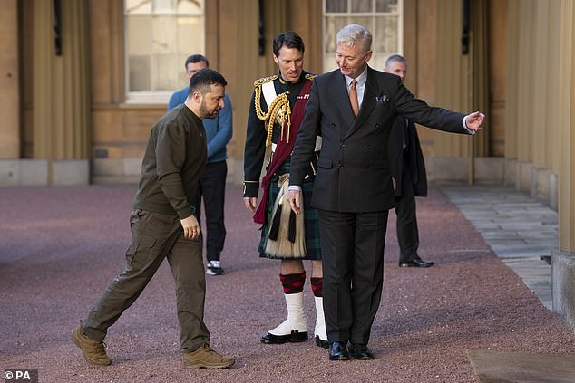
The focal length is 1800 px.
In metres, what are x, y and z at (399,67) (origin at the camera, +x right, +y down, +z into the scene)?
(0.90, -1.00, 14.53)

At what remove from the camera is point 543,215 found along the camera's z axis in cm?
2151

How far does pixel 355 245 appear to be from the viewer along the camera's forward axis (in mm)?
9845

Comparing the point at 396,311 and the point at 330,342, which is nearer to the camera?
the point at 330,342

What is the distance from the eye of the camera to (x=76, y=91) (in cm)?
3003

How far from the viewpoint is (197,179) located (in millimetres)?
9677

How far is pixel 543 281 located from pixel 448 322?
2752 mm

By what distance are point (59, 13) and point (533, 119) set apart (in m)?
8.33

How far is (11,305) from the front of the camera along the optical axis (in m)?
12.8

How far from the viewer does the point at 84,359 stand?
9793 mm

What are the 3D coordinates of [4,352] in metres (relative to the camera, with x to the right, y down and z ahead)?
(-1.60, 0.92, 10.22)

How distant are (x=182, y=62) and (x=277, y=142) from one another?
20.3m

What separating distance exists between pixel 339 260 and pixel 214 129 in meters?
5.65

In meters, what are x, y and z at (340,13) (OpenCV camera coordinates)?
(0.89, -3.00, 30.28)

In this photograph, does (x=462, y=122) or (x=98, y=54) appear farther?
(x=98, y=54)

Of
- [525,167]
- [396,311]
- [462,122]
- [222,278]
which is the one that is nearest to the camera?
[462,122]

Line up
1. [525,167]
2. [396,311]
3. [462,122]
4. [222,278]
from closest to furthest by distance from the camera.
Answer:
[462,122], [396,311], [222,278], [525,167]

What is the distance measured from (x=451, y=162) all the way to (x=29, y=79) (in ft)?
23.7

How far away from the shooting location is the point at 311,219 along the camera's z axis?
33.9 feet

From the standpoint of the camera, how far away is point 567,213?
37.6 ft

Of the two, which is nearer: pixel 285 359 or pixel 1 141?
pixel 285 359

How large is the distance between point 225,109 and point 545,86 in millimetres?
9745

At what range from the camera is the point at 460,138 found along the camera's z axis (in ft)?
96.1
